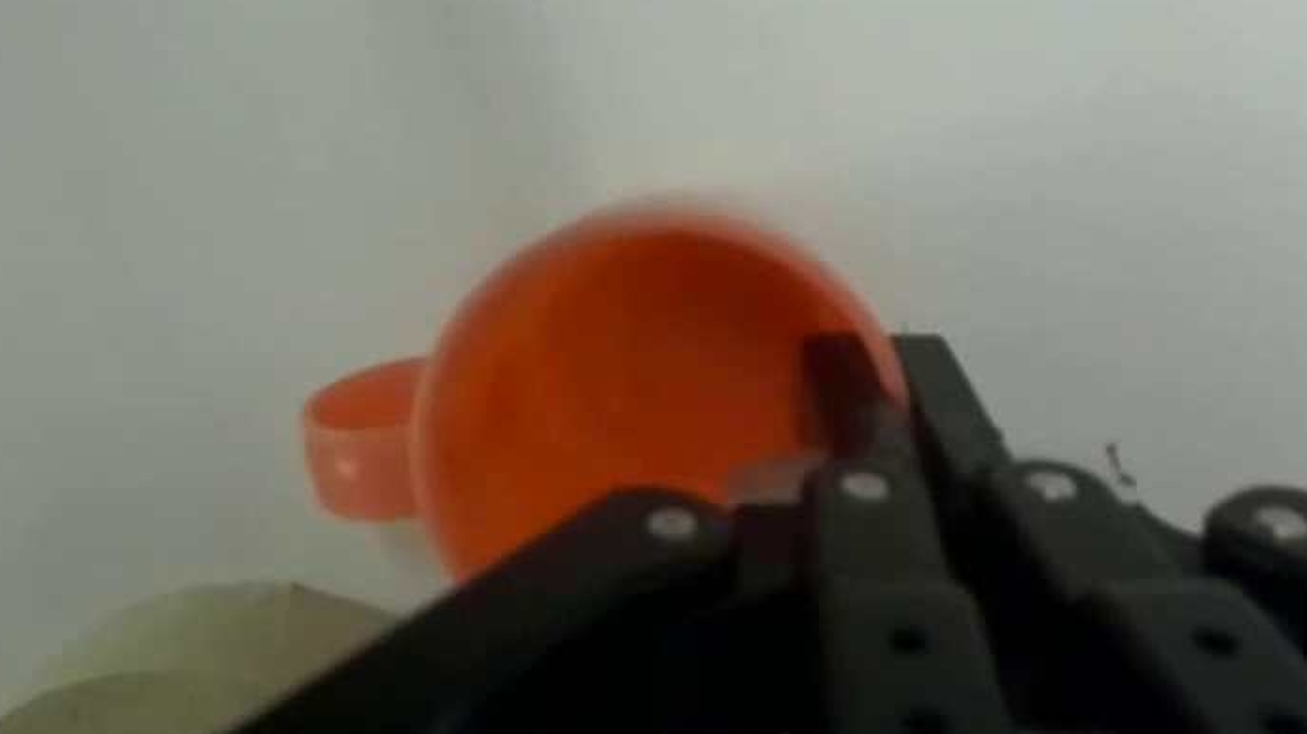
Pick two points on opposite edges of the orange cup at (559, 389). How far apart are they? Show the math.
Real size ≈ 7.8 cm
Opposite edges: (308, 459), (862, 305)
Size in pixels = √((862 − 308)² + (459 − 305)²) = 575 px
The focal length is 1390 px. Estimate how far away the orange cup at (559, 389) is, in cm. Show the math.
Distance = focal length × real size / size in pixels = 1390 × 7.8 / 575 = 18.9 cm
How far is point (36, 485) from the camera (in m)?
0.222
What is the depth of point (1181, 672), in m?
0.094
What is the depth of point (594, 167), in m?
0.191
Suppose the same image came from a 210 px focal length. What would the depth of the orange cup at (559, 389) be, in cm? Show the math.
Distance = focal length × real size / size in pixels = 210 × 7.8 / 575 = 2.8 cm
